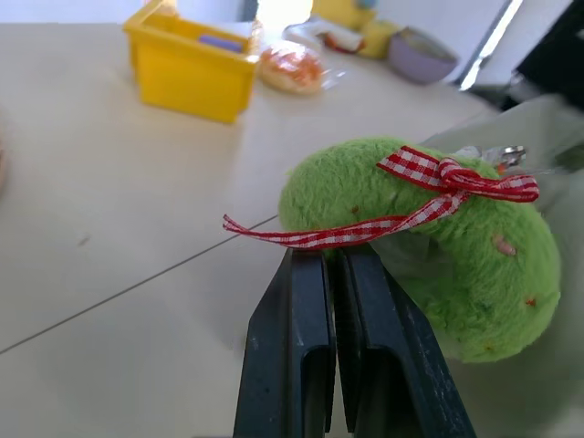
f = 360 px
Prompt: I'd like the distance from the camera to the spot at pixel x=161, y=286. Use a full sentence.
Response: From the viewpoint of this photo, the spot at pixel x=161, y=286 is 0.228 meters away.

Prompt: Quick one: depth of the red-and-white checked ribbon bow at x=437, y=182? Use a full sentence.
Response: The picture puts the red-and-white checked ribbon bow at x=437, y=182 at a depth of 0.081 meters.

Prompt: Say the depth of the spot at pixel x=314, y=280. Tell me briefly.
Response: The depth of the spot at pixel x=314, y=280 is 0.070 meters.

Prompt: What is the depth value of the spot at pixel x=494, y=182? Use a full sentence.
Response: The camera depth at the spot at pixel x=494, y=182 is 0.078 meters.

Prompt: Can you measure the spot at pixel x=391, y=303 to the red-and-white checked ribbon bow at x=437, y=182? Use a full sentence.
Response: The vector from the spot at pixel x=391, y=303 to the red-and-white checked ribbon bow at x=437, y=182 has a length of 0.032 meters.

